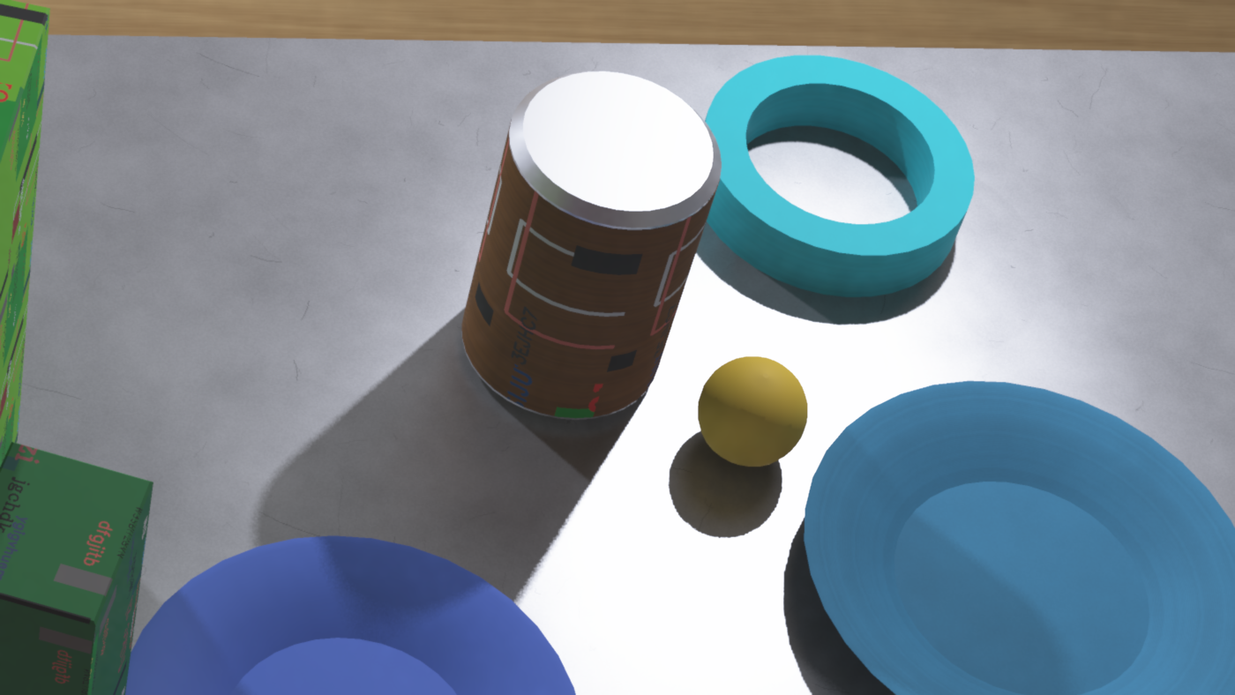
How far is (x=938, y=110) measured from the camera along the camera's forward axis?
1.17m

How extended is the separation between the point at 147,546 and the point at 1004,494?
1.022 feet

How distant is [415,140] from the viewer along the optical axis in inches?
44.61

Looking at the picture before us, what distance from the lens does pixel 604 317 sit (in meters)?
1.01

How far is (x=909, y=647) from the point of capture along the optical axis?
3.306 feet

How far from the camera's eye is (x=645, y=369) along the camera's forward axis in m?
1.05

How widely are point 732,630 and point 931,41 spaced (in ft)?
4.21

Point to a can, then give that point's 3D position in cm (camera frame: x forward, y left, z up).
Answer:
(588, 243), at (98.3, 1.0, 3.5)

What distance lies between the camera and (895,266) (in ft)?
3.67

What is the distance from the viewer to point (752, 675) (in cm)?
99.9

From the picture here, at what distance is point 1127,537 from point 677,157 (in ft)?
0.73

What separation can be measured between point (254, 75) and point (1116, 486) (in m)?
0.37

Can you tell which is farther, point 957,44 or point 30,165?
point 957,44

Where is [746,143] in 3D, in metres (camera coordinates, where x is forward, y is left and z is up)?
(1.168, -0.052, 0.081)

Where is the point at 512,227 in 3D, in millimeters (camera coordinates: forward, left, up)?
(1001, 36, 41)

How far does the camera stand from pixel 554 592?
100.5cm

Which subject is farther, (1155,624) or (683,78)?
(683,78)

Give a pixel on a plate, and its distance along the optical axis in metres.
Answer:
(1020,549), 1.054 metres

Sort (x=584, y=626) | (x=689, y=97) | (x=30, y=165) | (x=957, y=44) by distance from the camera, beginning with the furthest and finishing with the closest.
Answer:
(x=957, y=44)
(x=689, y=97)
(x=584, y=626)
(x=30, y=165)
